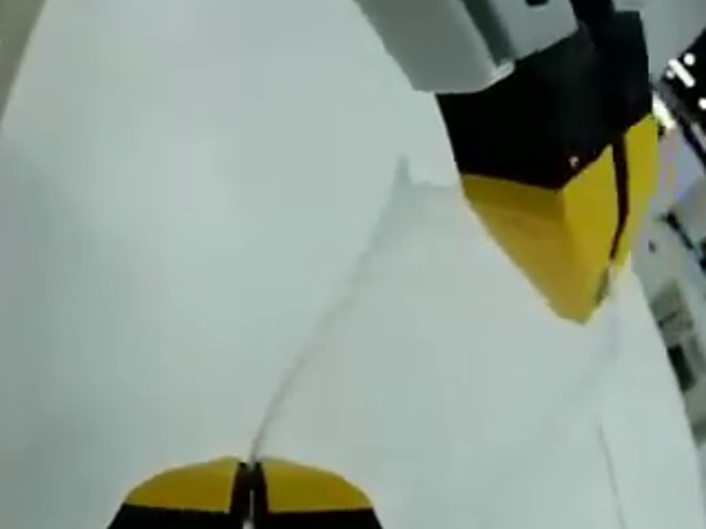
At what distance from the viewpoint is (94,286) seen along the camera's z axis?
19.7 cm

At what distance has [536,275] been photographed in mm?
96

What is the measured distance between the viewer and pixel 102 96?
25.8 cm

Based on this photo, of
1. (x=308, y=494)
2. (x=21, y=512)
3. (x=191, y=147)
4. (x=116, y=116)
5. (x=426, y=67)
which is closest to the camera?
(x=426, y=67)

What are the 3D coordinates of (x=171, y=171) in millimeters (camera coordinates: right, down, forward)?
(-109, -56, 264)

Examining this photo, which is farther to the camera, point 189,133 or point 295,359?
point 189,133

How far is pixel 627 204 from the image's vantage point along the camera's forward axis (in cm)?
9.1

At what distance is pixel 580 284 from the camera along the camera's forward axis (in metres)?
0.09

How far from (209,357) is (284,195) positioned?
13.8 cm

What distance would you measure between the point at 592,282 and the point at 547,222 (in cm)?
2.5

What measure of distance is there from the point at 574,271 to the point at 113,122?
0.878 ft

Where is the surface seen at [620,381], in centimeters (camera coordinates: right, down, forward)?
(39.8, 17.1, 59.0)

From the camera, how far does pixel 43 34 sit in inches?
9.83

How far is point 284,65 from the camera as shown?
0.42 m

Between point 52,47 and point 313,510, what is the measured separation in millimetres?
325

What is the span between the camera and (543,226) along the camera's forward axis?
0.265 feet

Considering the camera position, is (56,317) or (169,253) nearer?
(56,317)

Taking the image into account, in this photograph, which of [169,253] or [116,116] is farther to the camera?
[116,116]

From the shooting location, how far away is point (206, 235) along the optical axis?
25.7cm

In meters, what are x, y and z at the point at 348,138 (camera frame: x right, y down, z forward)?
(-0.002, -0.114, 0.419)

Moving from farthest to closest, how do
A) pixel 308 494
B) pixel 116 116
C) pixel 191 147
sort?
pixel 191 147 > pixel 116 116 > pixel 308 494

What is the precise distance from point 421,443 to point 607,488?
0.32m

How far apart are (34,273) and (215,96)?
208 millimetres
